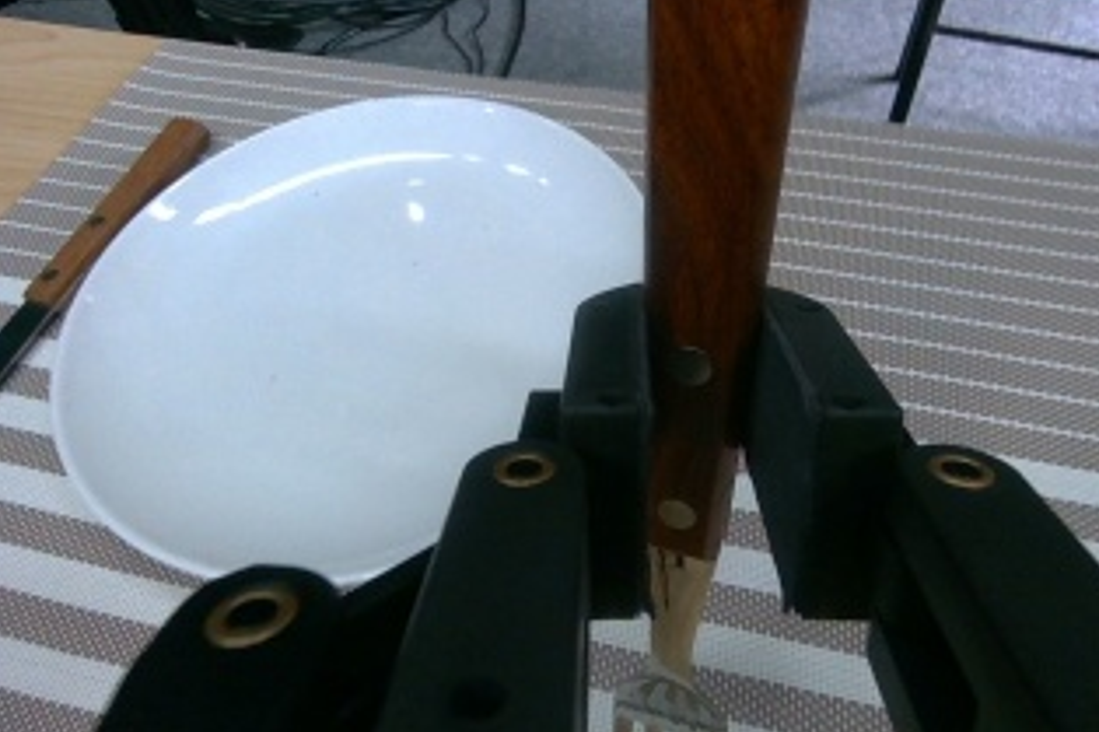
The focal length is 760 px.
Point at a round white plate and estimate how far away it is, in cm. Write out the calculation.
Pixel: (316, 330)
Edge pixels: (143, 549), (507, 105)
Apparent size = √((507 − 143)² + (549 − 105)²) = 574 px
Physical size ≈ 20.1 cm
Distance = focal length × physical size / apparent size = 760 × 20.1 / 574 = 26.6 cm
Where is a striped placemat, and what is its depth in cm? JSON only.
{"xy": [974, 246], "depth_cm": 28.4}
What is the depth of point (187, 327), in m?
0.266
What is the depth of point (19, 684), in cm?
20.3
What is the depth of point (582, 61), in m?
1.390
